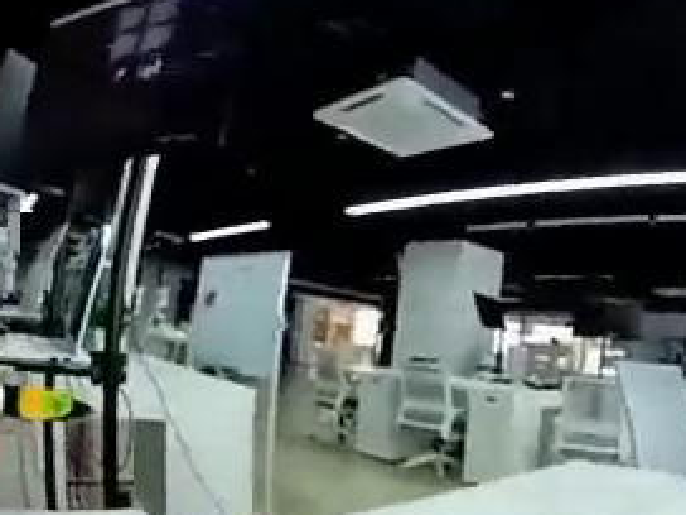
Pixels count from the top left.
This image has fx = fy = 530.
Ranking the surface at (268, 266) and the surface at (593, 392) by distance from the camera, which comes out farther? The surface at (593, 392)
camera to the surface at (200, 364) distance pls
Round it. Roughly 10ft
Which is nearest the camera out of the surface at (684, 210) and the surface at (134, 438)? The surface at (134, 438)
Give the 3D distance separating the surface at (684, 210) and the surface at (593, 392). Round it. Roughly 7ft
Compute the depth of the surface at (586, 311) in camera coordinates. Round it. Roughly 13ft
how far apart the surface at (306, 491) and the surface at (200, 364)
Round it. Roughly 3ft
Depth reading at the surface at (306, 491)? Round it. Roughly 10ft
